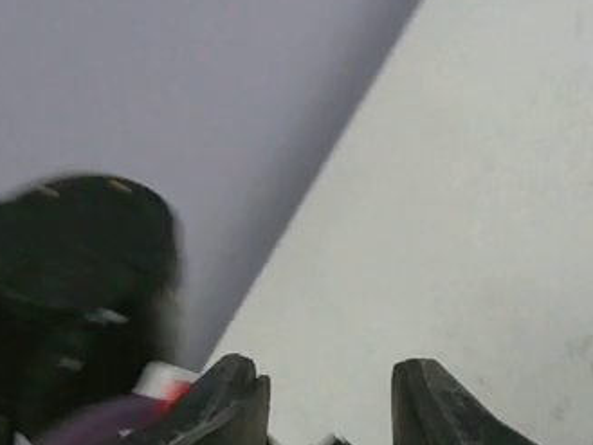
From the viewpoint of this photo, the spot at pixel (543, 406) is 0.45 metres away.
Between the spot at pixel (132, 58) and the spot at pixel (134, 366), the lens is nearest to the spot at pixel (134, 366).
The estimated depth of the spot at pixel (107, 332) from the camera is 0.22 metres.
Of the spot at pixel (36, 276) and the spot at pixel (534, 330), the one farther from the camera is the spot at pixel (534, 330).
As far as I can tell, the spot at pixel (145, 170) is 0.70 metres from the camera.
The real-world distance between the spot at pixel (36, 276) and the spot at pixel (145, 170) is approximately 0.49 metres.
